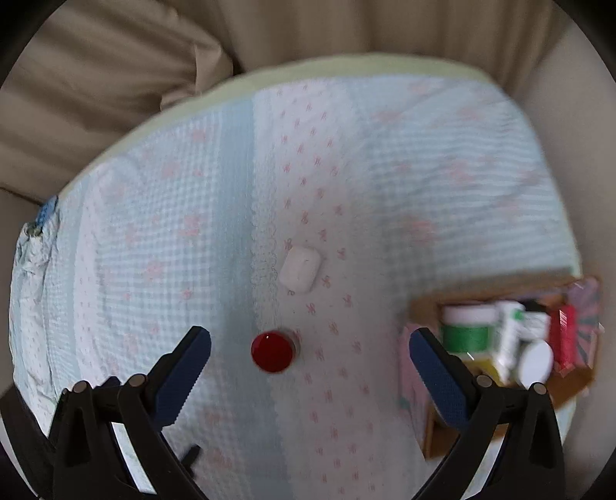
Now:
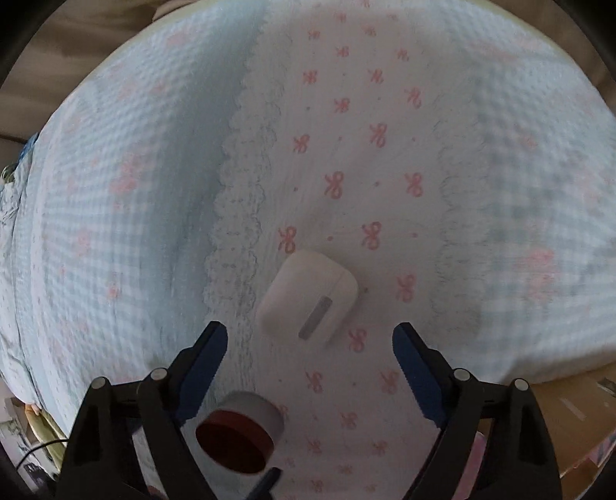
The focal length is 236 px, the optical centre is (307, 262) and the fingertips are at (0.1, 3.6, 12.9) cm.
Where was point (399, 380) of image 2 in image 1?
[351, 299]
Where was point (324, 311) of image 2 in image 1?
[308, 270]
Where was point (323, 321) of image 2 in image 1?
[309, 276]
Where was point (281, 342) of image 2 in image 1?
[291, 291]
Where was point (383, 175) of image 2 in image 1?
[324, 209]
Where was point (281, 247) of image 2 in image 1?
[286, 248]
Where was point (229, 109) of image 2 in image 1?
[249, 188]
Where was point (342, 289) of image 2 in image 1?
[314, 260]
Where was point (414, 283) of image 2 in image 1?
[345, 251]
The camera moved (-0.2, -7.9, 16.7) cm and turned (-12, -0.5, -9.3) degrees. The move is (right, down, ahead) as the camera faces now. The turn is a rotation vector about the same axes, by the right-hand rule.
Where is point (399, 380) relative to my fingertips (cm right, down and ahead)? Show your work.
Match in image 1: (351, 299)
Lens distortion: too large to triangulate
Estimated depth ≈ 12.4 cm
Right of the camera ≈ 5.6 cm
Down from the camera ≈ 7.3 cm
From the fingertips = (right, down, depth) − fingertips = (5.6, 7.3, 12.4) − (0.1, 3.6, 12.9) = (5.5, 3.7, -0.5) cm
Between the fingers? no
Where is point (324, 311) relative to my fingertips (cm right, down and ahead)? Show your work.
Match in image 1: (308, 270)
Lens distortion: small
Without the rotation = (308, 270) rotated by (12, 0.5, 9.3) degrees = (313, 221)
Disparity in y = 221 − 311 = -90 px
Pixels from centre = 221 − 262 = -41 px
Depth = (focal length × move down − pixels from centre × move ahead) ÷ disparity = (236 × (-7.9) − (-41) × 16.7) ÷ (-90) = (-1864.4 − (-684.7)) ÷ (-90) = -1179.7 ÷ (-90) = 13.1 cm
Right of the camera = (x − centre x) × depth ÷ focal length = (324 − 307) × 13.1 ÷ 236 = 0.9 cm
Down from the camera = (y − centre y) × depth ÷ focal length = (311 − 262) × 13.1 ÷ 236 = 2.7 cm
From the fingertips = (right, down, depth) − fingertips = (0.9, 2.7, 13.1) − (0.1, 3.6, 12.9) = (0.8, -0.9, 0.2) cm
Between the fingers? yes
